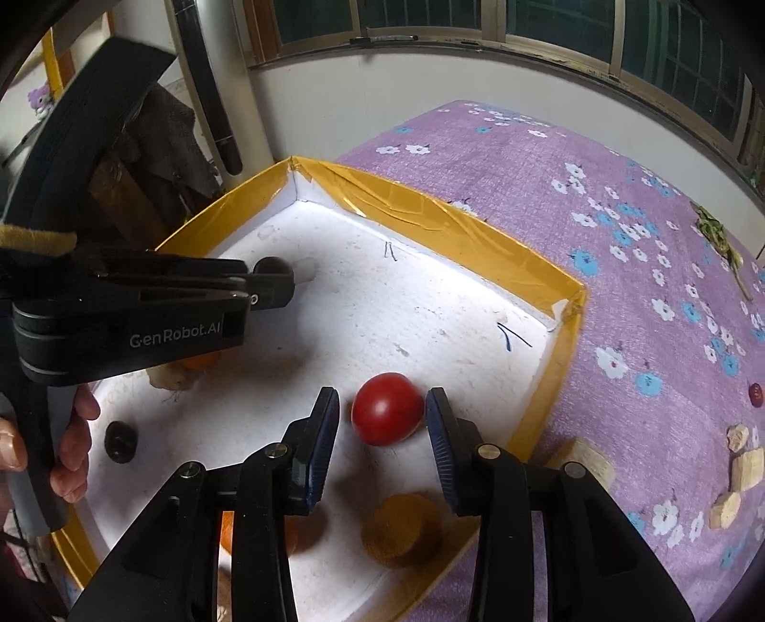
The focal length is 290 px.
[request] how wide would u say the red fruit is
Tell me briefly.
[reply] 29 mm, roughly.
